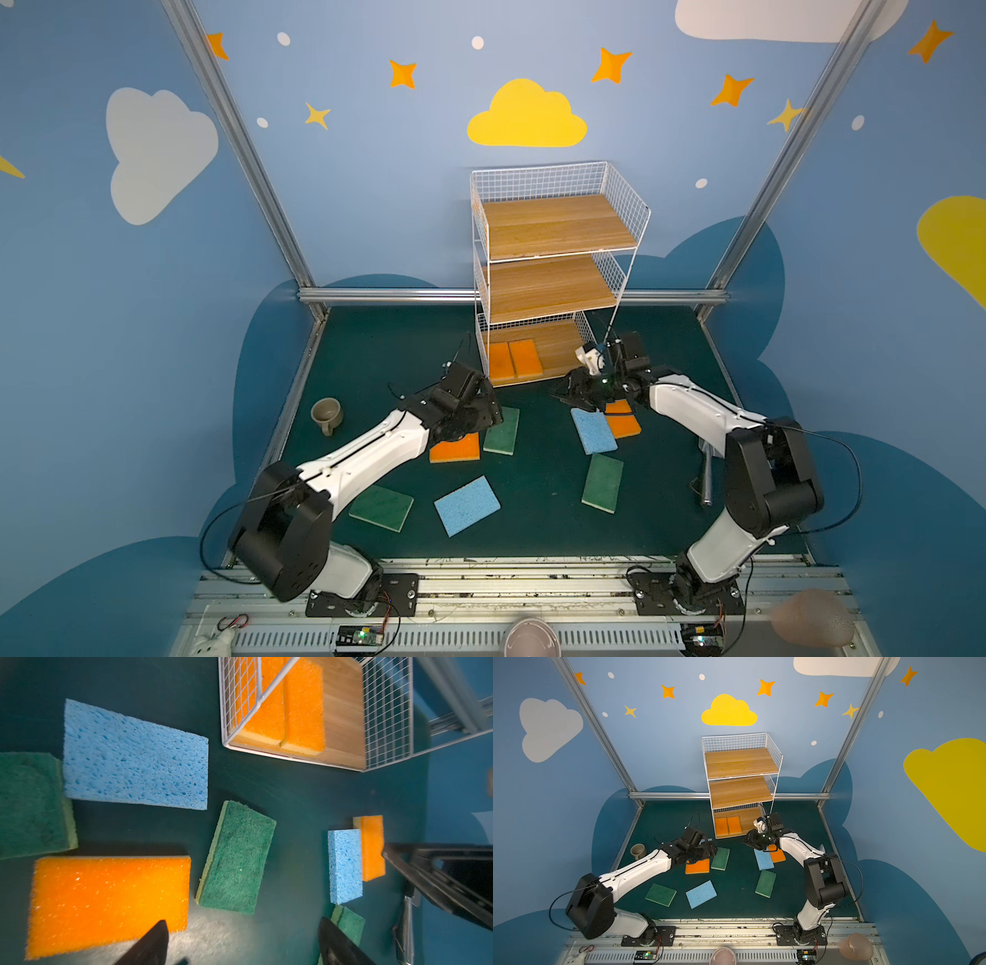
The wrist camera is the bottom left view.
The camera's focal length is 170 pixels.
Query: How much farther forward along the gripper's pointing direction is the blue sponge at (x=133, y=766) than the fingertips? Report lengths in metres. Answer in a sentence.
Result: In the gripper's forward direction, the gap from the tips to the blue sponge at (x=133, y=766) measures 0.100 m.
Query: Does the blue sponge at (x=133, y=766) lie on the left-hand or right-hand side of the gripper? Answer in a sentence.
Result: From the hand's current position, the blue sponge at (x=133, y=766) is to the left.
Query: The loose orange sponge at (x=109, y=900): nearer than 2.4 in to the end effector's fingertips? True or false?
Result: False
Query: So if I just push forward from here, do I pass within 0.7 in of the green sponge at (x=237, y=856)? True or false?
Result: False
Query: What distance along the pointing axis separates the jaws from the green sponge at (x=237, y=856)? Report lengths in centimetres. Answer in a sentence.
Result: The approach-axis offset between the TCP and the green sponge at (x=237, y=856) is 9.7 cm.
